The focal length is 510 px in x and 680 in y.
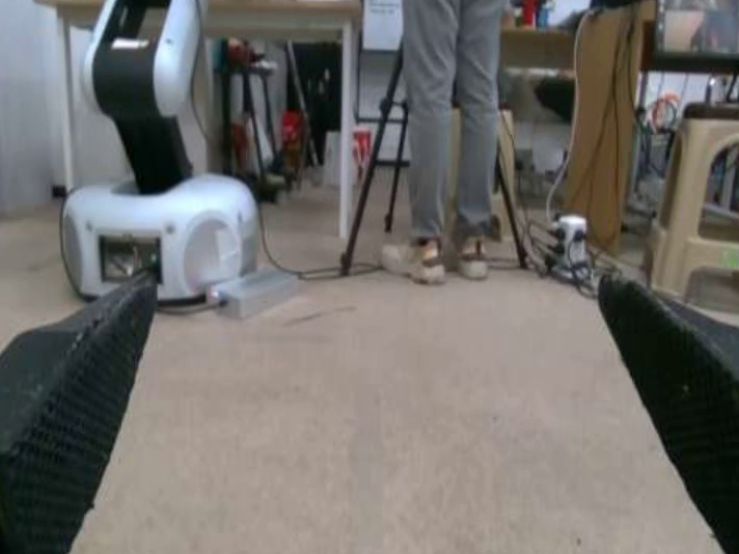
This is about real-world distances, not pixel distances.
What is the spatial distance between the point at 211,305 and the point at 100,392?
1.209m

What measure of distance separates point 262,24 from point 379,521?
4.926ft

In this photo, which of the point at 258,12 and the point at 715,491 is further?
the point at 258,12

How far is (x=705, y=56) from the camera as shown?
146.9 cm

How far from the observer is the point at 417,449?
809 millimetres

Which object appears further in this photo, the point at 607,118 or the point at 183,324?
the point at 607,118

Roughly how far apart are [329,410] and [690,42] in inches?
50.88

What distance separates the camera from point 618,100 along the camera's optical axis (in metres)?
1.779

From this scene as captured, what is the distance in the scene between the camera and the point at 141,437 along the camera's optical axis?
2.566 ft

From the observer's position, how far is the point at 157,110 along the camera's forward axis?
1176 mm

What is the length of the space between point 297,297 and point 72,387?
129.6 centimetres

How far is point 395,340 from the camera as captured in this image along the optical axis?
1.159 metres

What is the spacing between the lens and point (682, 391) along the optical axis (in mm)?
94

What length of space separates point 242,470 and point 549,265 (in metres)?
1.202

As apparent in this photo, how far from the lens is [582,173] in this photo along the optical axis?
1.896 metres

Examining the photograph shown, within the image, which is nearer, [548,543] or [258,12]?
[548,543]

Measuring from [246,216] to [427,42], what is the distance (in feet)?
2.024

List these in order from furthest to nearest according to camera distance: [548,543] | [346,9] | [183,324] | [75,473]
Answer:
[346,9] → [183,324] → [548,543] → [75,473]

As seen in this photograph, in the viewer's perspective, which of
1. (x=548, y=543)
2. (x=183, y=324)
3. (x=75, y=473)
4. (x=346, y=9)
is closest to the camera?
(x=75, y=473)

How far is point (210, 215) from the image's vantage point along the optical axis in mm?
1252

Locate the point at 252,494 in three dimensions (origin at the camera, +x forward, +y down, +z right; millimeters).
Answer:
(693, 225, -162)

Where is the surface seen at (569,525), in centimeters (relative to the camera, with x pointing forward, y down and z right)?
(69.1, 24.6, 26.1)

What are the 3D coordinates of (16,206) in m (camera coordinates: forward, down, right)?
(1.995, -0.217, -1.458)
